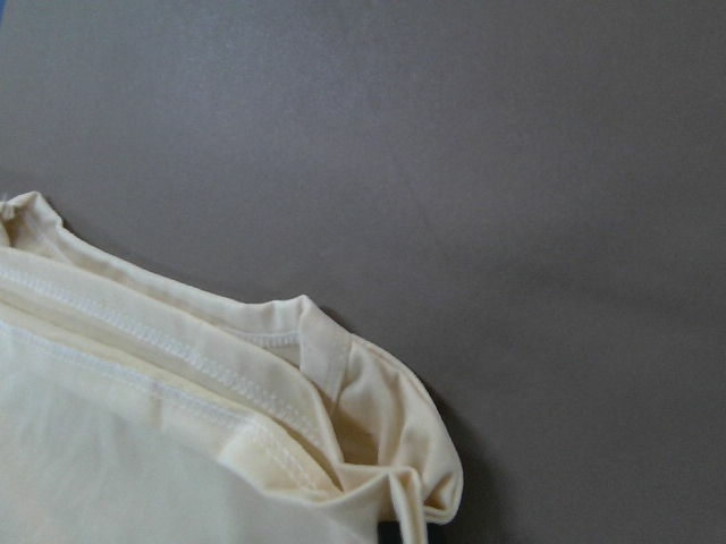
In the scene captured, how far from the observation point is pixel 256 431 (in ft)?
0.61

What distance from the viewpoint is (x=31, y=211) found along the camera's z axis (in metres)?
0.23

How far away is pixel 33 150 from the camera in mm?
234

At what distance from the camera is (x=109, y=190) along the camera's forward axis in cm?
22.1

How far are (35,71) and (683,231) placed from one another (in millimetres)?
262

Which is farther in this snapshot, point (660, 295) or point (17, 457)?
point (17, 457)

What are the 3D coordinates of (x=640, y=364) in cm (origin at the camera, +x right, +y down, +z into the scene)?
(7.7, 2.6, 14.7)

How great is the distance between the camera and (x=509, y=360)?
160 mm

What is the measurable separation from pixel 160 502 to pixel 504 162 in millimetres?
184

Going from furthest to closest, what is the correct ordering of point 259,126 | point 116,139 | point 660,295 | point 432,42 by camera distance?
point 116,139 → point 259,126 → point 432,42 → point 660,295

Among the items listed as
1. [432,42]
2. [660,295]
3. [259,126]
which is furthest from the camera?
[259,126]

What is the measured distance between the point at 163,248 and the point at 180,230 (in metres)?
0.01

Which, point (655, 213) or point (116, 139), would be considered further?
point (116, 139)

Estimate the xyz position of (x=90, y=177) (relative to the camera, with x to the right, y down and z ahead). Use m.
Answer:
(-0.117, -0.040, 0.224)

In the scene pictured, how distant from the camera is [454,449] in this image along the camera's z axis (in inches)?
6.44

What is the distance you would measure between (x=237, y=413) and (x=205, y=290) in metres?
0.05

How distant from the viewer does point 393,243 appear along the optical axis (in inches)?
6.87

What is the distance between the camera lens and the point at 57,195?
0.761 ft

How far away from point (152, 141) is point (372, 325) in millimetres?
119

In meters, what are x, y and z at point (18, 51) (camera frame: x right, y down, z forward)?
(-0.158, -0.100, 0.238)

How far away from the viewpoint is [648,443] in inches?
5.75

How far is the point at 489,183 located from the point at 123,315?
0.15 meters

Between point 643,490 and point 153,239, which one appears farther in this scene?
point 153,239
